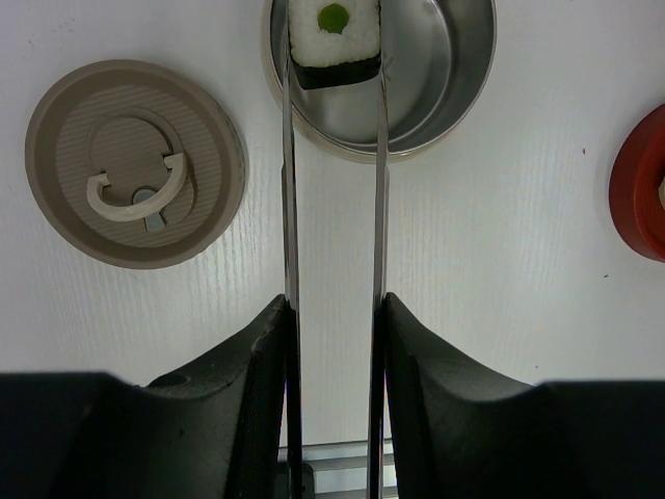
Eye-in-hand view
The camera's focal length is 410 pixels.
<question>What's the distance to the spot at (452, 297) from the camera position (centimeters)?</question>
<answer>That's 28.3 cm.</answer>
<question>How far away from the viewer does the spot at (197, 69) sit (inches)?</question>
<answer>The depth is 9.1 in.</answer>
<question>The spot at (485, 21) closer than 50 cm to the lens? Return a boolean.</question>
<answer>true</answer>
